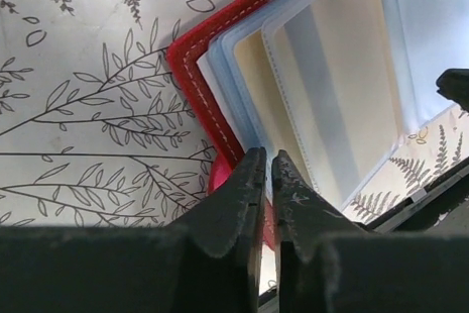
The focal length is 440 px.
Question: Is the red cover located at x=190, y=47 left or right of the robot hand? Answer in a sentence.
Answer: The red cover located at x=190, y=47 lies to the gripper's left.

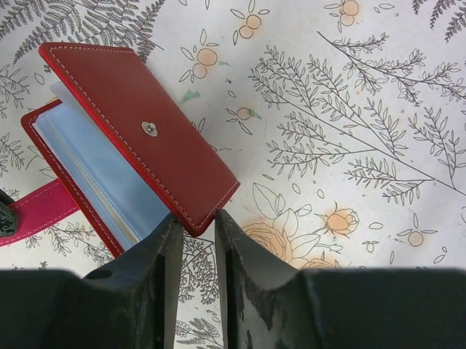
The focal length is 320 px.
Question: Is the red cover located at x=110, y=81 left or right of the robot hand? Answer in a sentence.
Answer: The red cover located at x=110, y=81 lies to the gripper's left.

